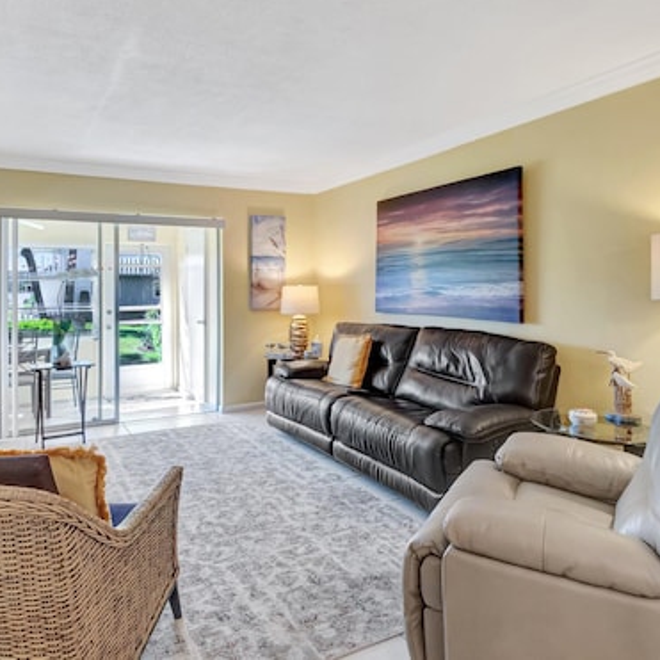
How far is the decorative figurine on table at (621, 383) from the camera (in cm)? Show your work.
Opposite edges: (620, 356), (619, 424)
Actual size ≈ 33.9 cm
Size in the image = √((620 − 619)² + (424 − 356)²) = 68 px
Focal length ≈ 530 px
Depth = focal length × actual size ÷ size in the image = 530 × 33.9 ÷ 68 = 264.2 cm
